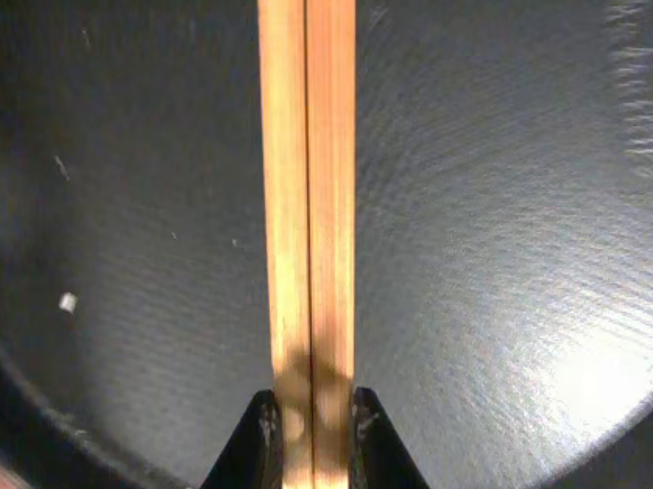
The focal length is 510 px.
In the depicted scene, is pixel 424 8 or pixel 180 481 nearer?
pixel 424 8

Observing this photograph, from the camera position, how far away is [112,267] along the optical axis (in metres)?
0.195

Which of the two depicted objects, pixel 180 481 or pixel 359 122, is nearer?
pixel 359 122

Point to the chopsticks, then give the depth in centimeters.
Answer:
(306, 161), 8.8 centimeters

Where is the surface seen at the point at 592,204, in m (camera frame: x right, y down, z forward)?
(0.106, -0.016, 0.201)

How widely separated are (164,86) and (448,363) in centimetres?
15.7

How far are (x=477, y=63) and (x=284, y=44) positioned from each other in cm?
12.3

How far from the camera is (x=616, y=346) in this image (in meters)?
0.216

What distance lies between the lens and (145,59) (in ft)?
0.586

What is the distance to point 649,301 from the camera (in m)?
0.213

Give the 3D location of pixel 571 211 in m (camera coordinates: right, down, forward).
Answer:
(0.097, -0.013, 0.201)

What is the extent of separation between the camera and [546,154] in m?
0.195

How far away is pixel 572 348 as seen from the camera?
8.47 inches

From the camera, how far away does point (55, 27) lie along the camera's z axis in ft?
0.571

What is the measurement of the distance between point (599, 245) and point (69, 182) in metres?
0.209

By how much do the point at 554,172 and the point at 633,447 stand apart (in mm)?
127

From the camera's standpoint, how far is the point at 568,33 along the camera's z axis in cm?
18.5
